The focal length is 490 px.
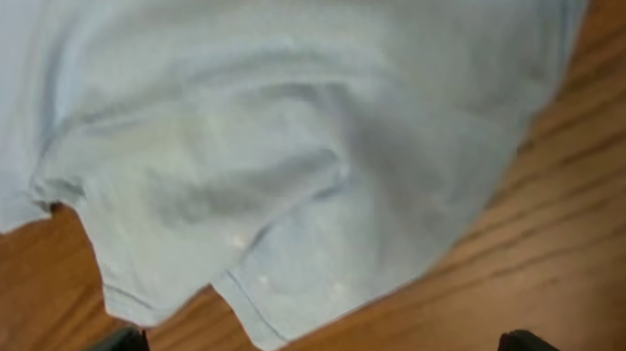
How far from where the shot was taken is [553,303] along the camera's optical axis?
179mm

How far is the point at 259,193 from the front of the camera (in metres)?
0.195

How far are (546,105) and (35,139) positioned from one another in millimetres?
224

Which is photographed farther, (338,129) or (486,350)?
(486,350)

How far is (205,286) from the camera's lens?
0.228 m

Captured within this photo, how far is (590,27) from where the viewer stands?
5.38 inches

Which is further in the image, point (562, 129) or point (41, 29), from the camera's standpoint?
point (41, 29)

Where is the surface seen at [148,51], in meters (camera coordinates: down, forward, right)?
(-0.049, 0.192, -0.064)

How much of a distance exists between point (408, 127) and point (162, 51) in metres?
0.100

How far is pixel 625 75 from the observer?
139 millimetres

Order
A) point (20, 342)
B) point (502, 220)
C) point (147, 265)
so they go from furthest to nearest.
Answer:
point (20, 342)
point (147, 265)
point (502, 220)

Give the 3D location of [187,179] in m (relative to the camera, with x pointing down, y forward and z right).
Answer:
(0.002, 0.211, -0.054)

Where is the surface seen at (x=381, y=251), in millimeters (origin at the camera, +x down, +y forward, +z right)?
(30, 192, 27)

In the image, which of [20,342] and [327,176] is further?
[20,342]

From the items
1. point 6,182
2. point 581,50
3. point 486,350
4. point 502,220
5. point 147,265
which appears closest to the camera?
point 581,50

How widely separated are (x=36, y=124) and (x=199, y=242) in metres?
0.100

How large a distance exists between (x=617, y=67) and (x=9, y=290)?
34.5 cm

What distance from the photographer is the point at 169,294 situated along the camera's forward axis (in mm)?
233

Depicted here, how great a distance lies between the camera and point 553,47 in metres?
0.141

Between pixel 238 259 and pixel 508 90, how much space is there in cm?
12.8

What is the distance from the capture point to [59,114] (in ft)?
0.734

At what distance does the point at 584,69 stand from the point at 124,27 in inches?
6.47

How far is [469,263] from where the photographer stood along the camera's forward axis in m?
0.184
